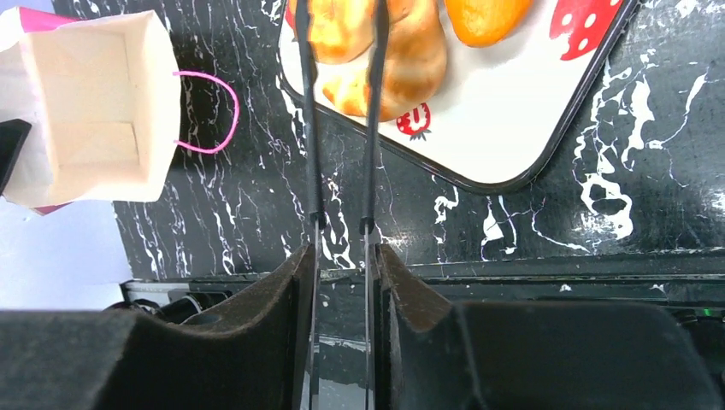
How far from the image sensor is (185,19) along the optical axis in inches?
18.07

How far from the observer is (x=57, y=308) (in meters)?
0.695

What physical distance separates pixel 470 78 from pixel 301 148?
18.7 centimetres

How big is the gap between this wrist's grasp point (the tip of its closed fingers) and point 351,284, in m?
0.238

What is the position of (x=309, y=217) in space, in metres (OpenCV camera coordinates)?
(-0.058, 0.009, 0.396)

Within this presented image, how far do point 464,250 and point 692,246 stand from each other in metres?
0.138

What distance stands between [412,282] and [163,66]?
1.374 ft

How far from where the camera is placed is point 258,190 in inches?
17.25

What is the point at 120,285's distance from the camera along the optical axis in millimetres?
781

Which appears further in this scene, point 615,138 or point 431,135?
point 431,135

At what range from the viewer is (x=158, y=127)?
1.388 ft

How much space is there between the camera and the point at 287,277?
0.103m

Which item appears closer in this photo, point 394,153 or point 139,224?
point 394,153

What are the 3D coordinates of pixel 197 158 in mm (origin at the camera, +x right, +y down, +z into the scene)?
(-226, -69, 506)

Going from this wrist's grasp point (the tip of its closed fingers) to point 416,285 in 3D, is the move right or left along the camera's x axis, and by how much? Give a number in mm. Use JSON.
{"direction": "right", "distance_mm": 22}

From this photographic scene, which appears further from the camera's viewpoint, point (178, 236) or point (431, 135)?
point (178, 236)

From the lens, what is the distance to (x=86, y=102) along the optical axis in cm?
40.1

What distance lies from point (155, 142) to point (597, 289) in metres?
0.458

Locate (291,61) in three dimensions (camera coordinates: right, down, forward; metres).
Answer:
(-0.069, -0.141, 0.353)

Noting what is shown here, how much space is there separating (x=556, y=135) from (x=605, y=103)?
3.3 cm

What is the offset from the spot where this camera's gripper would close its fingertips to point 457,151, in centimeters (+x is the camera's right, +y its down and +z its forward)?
(7.9, -6.0, 12.7)

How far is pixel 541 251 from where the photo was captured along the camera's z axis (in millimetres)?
259

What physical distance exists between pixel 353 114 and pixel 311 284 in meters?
0.183

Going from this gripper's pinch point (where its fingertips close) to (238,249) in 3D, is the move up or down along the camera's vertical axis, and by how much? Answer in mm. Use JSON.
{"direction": "down", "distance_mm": 37}

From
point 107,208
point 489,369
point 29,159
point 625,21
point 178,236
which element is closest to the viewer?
point 489,369

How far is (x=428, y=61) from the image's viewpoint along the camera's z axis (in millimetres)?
232

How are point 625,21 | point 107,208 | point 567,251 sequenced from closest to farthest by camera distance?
1. point 625,21
2. point 567,251
3. point 107,208
